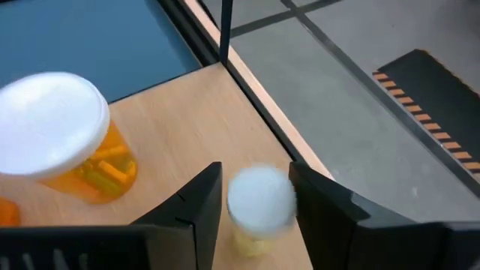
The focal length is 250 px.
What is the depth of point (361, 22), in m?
1.70
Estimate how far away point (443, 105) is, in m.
1.39
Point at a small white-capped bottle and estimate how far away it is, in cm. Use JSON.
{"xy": [259, 202], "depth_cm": 9.2}
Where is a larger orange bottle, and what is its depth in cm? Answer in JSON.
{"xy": [52, 135], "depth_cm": 9.1}
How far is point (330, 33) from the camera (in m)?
1.61
